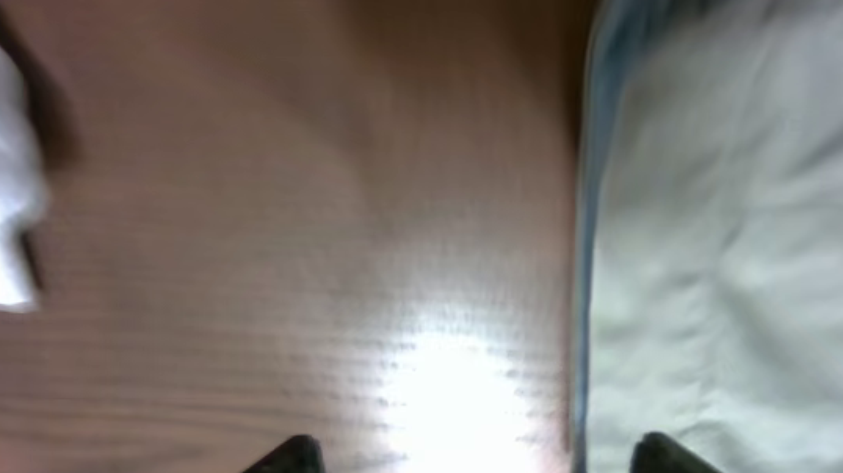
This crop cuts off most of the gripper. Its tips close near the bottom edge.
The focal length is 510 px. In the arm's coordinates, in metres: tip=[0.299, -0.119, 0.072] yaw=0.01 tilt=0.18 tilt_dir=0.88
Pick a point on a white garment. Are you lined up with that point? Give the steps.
White garment: at (10, 194)
Where the gripper would land: (447, 304)
Gap right in the image ~ -0.112 m
Gap up in the image ~ 0.041 m
Image right, in the arm's axes = (cos(yaw), sin(yaw)) = (cos(0.01), sin(0.01)) = (1.000, 0.010)
Image up, in the arm's axes = (-sin(yaw), cos(yaw)) = (-0.010, 1.000)
Move = gap right * image right + gap up * image up = -0.112 * (1.000, 0.010) + 0.041 * (-0.010, 1.000) = (-0.112, 0.040) m
Target = tip + move = (0.299, -0.119) + (-0.112, 0.040) = (0.187, -0.079) m
Distance to move = sqrt((-0.112)**2 + 0.040**2) = 0.119 m
Lined up (within 0.02 m)? 0.119 >= 0.02, so no
